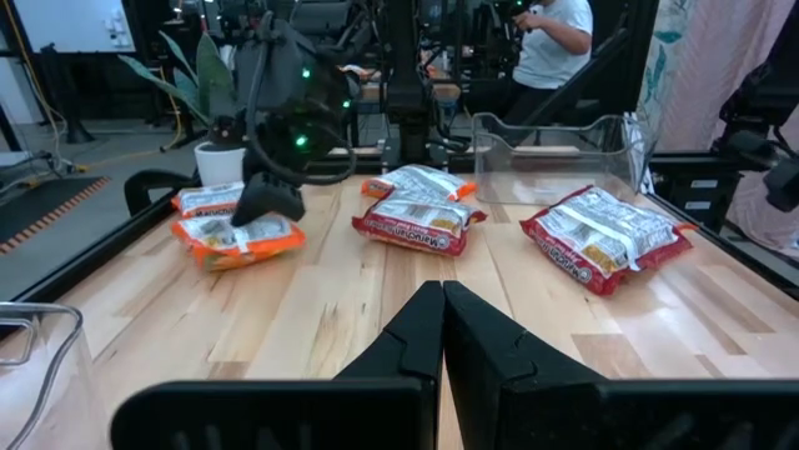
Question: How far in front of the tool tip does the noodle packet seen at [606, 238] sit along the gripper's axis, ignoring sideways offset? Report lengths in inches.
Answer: 12.1 inches

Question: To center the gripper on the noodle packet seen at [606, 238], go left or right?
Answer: Right

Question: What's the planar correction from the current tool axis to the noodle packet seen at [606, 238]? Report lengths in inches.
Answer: Right: 8.1 inches and down: 4.0 inches

